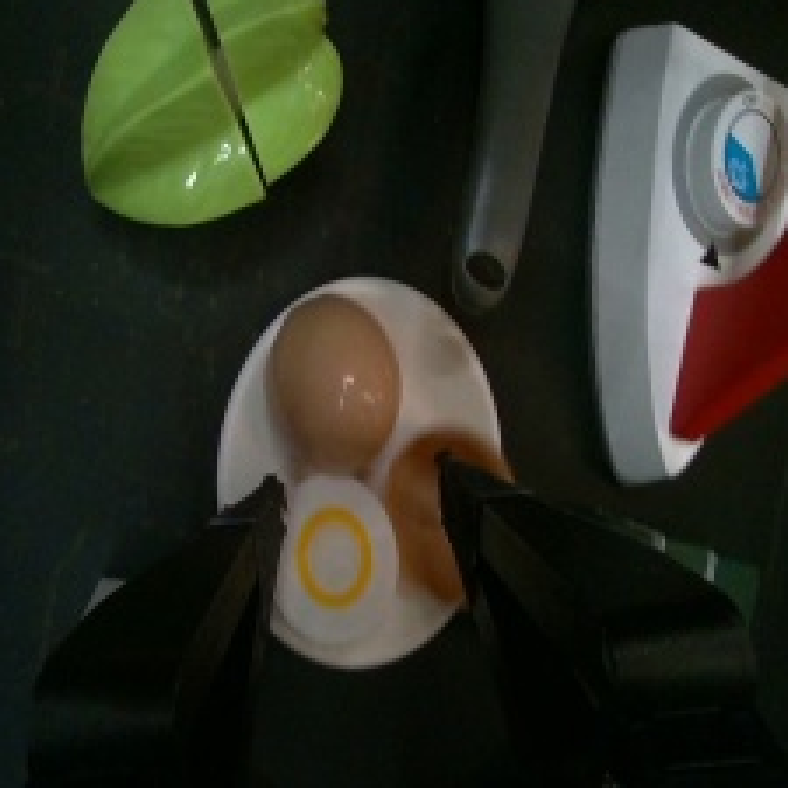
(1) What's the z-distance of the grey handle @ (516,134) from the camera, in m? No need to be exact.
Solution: 0.16 meters
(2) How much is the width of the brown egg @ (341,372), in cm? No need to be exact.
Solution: 4 centimeters
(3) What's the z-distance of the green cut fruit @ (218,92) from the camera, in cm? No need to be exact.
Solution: 14 centimeters
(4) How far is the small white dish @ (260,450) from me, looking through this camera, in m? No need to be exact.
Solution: 0.18 meters
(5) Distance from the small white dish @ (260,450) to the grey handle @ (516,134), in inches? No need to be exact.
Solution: 4 inches
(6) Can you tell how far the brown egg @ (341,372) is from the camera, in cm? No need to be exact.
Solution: 16 centimeters
